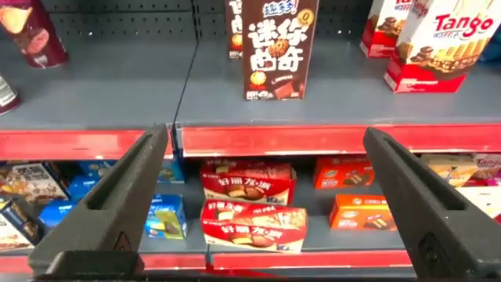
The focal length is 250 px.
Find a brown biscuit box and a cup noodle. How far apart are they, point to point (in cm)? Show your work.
Brown biscuit box: pixel (279, 20), depth ≈ 31.6 cm
Cup noodle: pixel (449, 30), depth ≈ 34.7 cm
Difference in the image plane ≈ 24.0 cm
Depth difference = 34.7 - 31.6 = 3.1 cm
Total distance = sqrt(difference in the image plane^2 + depth difference^2) = sqrt(24.0^2 + 3.1^2) = 24.2 cm
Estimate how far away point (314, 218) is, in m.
0.70
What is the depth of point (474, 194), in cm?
59.3
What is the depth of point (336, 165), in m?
0.72
